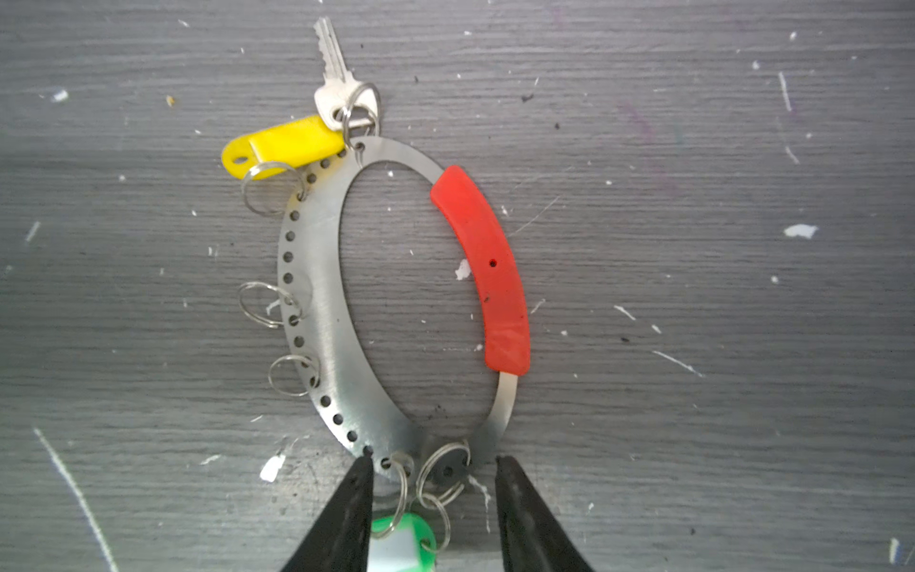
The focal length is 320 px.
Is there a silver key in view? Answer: yep
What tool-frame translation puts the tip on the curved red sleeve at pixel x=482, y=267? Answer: 0.8 inches right, 1.5 inches up, 2.2 inches forward
